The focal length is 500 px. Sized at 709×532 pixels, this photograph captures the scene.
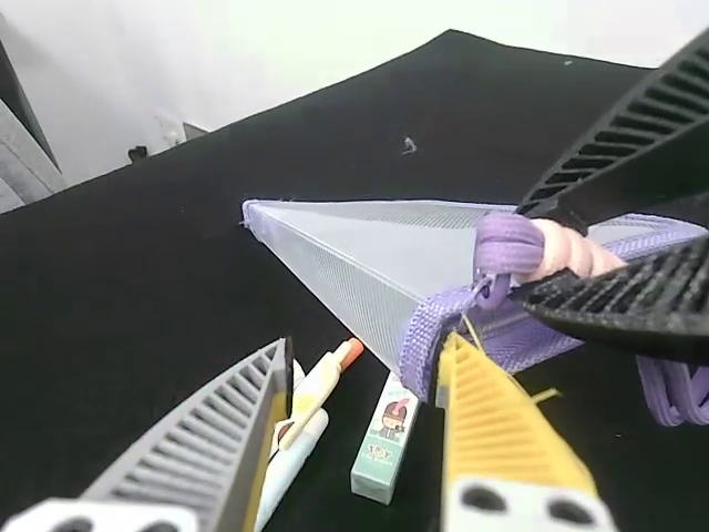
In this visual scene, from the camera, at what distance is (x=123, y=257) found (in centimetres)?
36.5

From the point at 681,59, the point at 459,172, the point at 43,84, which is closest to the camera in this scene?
the point at 681,59

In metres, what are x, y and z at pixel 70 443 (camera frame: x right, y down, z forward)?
(-0.138, 0.086, 0.244)

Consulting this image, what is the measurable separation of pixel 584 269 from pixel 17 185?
1.945 ft

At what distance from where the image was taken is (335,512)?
0.200 metres

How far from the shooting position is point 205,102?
136.0cm

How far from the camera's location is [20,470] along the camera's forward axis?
0.236 m

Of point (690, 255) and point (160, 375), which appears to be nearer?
point (690, 255)

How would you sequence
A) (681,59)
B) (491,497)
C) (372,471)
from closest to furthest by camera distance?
1. (491,497)
2. (681,59)
3. (372,471)

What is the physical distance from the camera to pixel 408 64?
2.024 feet

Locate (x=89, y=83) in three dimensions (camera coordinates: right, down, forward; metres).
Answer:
(-0.781, -0.540, 1.482)

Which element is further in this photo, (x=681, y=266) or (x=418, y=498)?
(x=418, y=498)

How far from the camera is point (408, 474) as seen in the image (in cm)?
20.9

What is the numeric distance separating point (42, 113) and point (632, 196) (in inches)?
65.30

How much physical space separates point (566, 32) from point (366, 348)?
590 millimetres

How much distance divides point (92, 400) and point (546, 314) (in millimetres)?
245

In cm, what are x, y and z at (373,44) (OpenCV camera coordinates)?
(3.5, -38.9, 87.9)

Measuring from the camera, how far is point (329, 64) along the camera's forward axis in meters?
0.982

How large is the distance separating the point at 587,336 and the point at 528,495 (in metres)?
0.037

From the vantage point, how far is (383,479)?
0.627 feet

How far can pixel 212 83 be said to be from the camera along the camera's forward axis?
1.288 meters

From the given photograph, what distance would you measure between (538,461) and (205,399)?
6.4 cm
